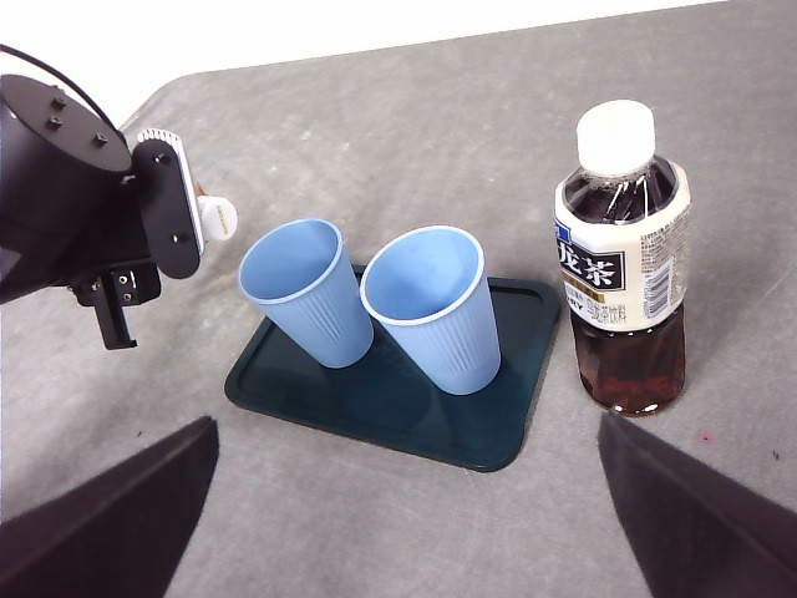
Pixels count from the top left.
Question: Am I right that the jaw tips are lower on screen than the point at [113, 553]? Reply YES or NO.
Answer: NO

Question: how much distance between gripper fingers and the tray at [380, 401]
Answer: 12.4in

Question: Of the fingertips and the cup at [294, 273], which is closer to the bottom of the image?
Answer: the fingertips

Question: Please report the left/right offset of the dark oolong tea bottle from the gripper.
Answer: right: 3.7in

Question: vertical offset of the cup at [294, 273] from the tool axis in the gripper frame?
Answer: down: 2.9in

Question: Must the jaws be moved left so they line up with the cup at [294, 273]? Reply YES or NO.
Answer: YES

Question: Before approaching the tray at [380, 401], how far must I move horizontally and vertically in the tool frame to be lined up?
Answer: left: 0.9in, down: 6.3in

